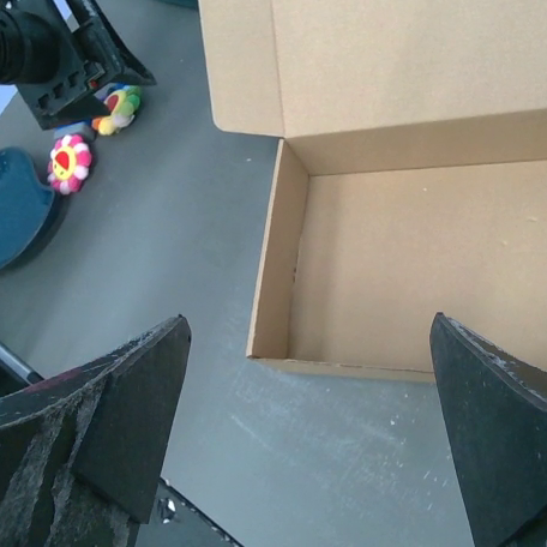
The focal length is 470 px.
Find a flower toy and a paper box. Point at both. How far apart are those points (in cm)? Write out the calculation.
Flower toy: at (70, 157), depth ≈ 52.1 cm
Paper box: at (469, 166), depth ≈ 39.1 cm
Gap across the image ≈ 40.6 cm
Depth gap = 52.1 - 39.1 = 13.0 cm
Total distance = √(gap across the image² + depth gap²) = √(40.6² + 13.0²) = 42.6 cm
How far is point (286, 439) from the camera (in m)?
0.364
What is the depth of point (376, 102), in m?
0.354
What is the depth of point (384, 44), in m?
0.343
